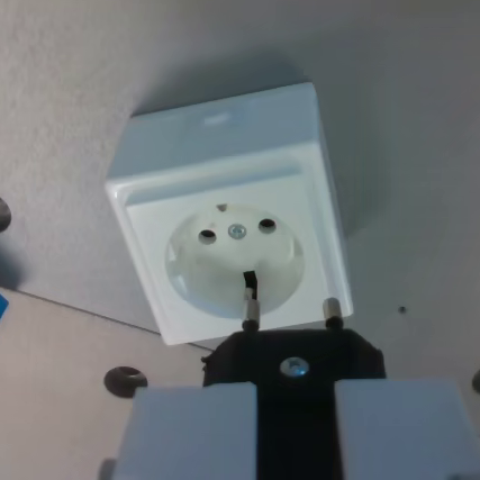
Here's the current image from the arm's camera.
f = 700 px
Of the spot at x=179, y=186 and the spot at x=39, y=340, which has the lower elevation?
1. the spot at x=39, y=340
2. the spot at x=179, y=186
1
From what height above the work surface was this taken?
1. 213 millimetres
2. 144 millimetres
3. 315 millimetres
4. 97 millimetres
1
